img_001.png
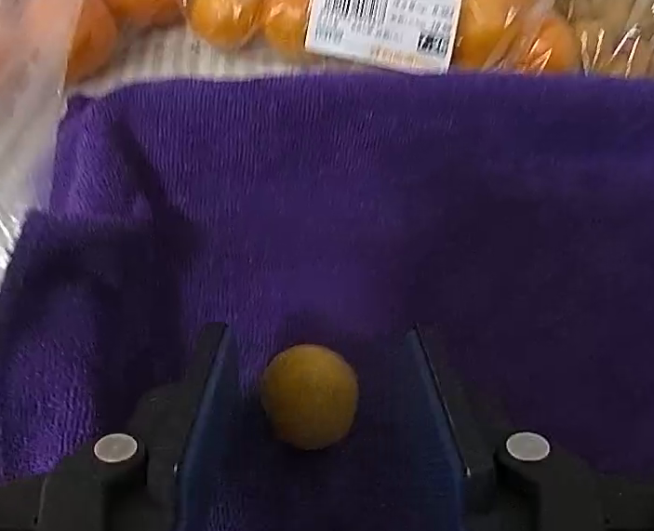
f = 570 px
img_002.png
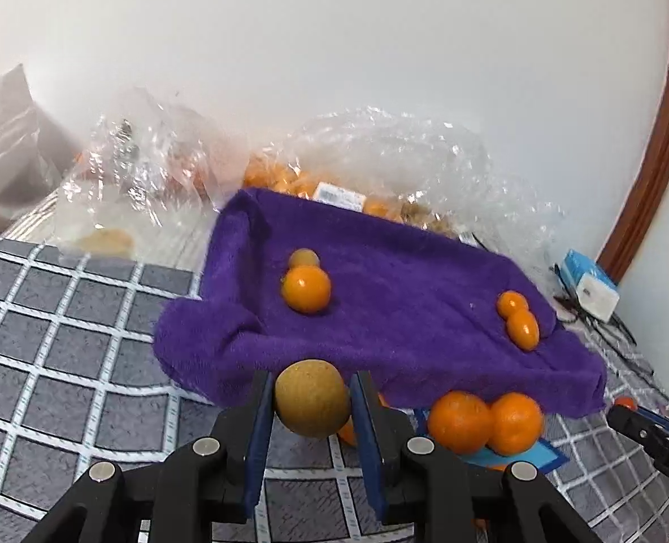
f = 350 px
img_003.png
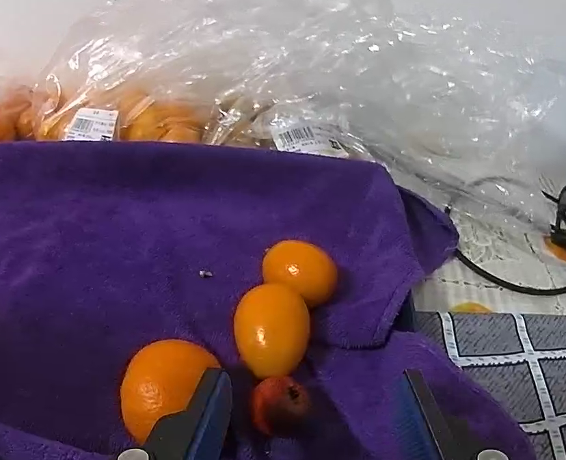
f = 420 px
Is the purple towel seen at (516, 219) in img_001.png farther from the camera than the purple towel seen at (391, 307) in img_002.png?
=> No
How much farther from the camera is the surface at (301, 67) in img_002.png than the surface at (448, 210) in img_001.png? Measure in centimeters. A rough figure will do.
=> 23 cm
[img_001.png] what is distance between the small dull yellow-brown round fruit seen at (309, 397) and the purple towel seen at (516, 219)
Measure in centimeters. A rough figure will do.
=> About 10 cm
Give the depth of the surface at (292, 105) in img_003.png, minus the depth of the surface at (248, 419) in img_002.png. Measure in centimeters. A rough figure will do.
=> 21 cm
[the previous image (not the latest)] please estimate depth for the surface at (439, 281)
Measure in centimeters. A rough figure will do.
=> About 36 cm
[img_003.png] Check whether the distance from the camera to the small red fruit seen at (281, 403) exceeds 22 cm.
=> No
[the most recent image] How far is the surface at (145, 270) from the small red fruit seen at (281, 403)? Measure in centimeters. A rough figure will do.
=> About 11 cm
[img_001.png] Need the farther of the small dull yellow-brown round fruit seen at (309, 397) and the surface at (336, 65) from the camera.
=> The surface at (336, 65)
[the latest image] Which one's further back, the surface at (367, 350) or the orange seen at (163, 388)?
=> The surface at (367, 350)
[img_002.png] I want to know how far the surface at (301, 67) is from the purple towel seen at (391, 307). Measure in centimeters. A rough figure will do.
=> About 34 cm
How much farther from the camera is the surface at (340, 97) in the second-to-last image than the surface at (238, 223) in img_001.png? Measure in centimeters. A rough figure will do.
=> 27 cm
